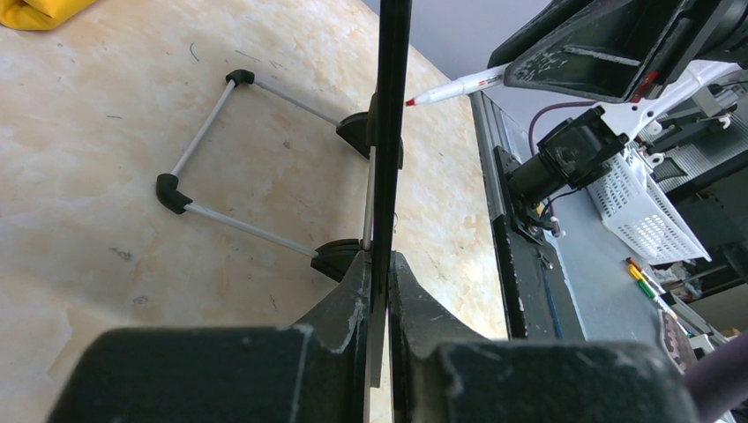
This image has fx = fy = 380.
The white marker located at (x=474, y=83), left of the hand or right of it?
right

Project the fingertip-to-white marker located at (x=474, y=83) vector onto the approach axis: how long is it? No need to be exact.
0.11 meters

